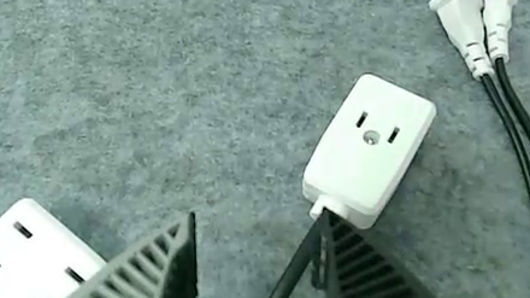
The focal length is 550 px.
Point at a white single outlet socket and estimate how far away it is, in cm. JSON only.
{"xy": [371, 147], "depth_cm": 15.6}
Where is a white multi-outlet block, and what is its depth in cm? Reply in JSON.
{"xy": [25, 264], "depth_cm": 13.7}
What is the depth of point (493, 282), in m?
0.158
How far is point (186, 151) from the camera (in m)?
0.171
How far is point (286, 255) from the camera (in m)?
0.159
